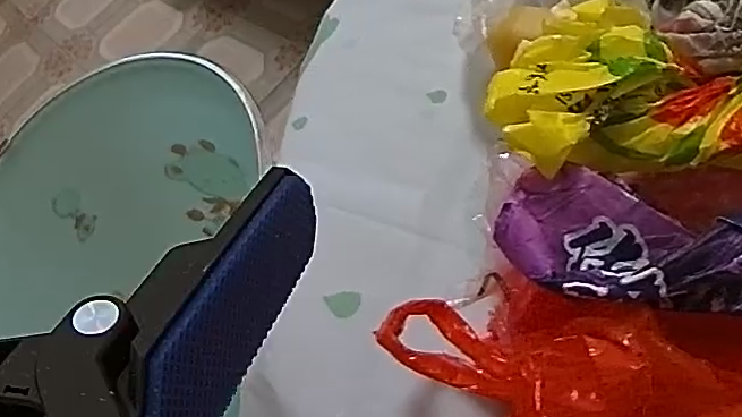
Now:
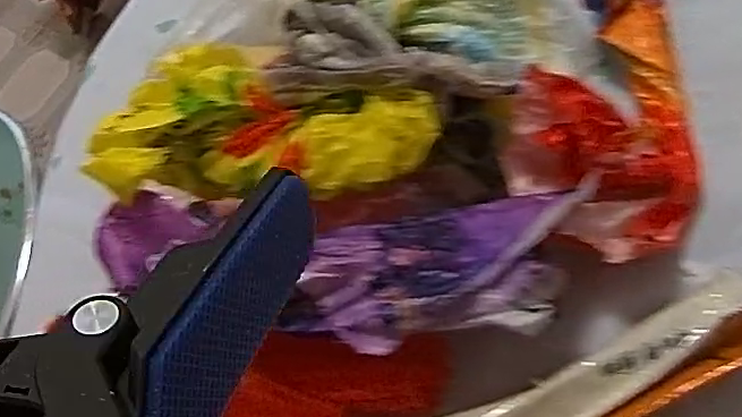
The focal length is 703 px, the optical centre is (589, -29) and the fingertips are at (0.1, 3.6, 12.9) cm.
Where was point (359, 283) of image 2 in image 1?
out of view
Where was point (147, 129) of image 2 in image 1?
[573, 92]
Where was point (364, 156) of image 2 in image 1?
out of view
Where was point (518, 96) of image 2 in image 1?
out of view
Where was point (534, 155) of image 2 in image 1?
out of view
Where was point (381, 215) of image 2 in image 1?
out of view
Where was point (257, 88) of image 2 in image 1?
[675, 52]
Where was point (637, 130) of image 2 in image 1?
out of view
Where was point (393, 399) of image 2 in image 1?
out of view
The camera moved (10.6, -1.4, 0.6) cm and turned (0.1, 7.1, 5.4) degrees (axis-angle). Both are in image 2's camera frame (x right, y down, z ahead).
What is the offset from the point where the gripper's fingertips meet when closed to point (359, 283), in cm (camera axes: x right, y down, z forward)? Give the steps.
Match in image 1: out of view, so can't triangulate
Estimated depth ≈ 16.1 cm
Right of the camera ≈ -5.9 cm
Down from the camera ≈ 8.1 cm
From the fingertips = (right, down, depth) - fingertips = (-5.9, 8.1, 16.1) - (0.1, 3.6, 12.9) = (-6.0, 4.5, 3.2) cm
Between the fingers? no
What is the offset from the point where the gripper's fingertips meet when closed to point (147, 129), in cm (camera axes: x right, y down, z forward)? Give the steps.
Match in image 1: (573, 92)
Lens distortion: too large to triangulate
Estimated depth ≈ 17.2 cm
Right of the camera ≈ -12.9 cm
Down from the camera ≈ 4.6 cm
From the fingertips = (right, down, depth) - fingertips = (-12.9, 4.6, 17.2) - (0.1, 3.6, 12.9) = (-13.0, 1.0, 4.3) cm
Between the fingers? no
